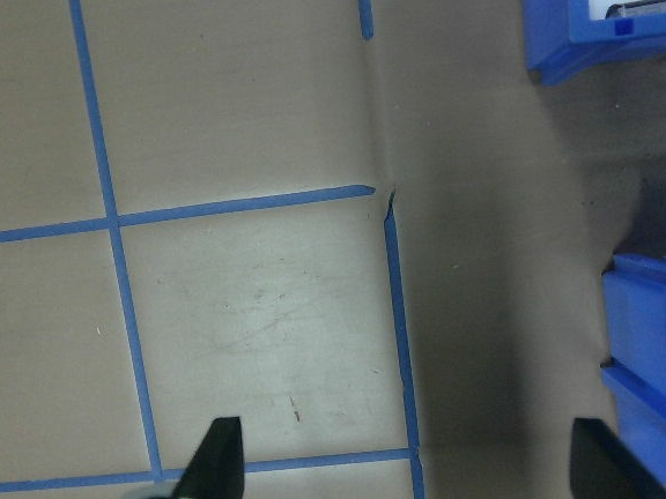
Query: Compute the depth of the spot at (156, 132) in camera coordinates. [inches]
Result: Approx. 18.3 in
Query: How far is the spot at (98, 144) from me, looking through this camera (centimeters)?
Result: Approx. 47.1 cm
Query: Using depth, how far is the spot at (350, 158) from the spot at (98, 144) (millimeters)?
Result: Approx. 219 mm
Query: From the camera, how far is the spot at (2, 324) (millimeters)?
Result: Approx. 500 mm
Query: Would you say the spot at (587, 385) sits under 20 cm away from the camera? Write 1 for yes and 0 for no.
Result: 0
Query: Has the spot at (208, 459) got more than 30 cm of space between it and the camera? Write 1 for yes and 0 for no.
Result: 0
